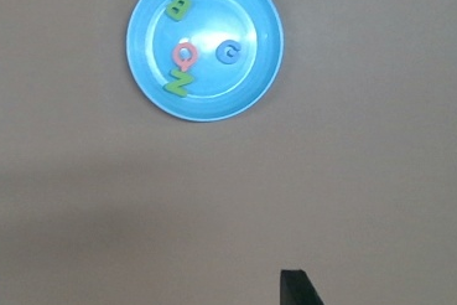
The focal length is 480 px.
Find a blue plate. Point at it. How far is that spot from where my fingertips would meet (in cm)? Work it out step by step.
Where the fingertips would meet: at (138, 279), depth ≈ 16.4 cm
Blue plate: at (204, 37), depth ≈ 62.6 cm
Forward = object depth - fingertip depth = 62.6 - 16.4 = 46.2 cm
Right of the fingertips ≈ 5.6 cm
Down from the fingertips ≈ -14.7 cm
Straight-line distance = √(forward² + right² + down²) = √(46.2² + 5.6² + (-14.7)²) = 48.8 cm
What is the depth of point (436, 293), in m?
0.64
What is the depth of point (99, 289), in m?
0.65
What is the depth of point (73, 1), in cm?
63.2
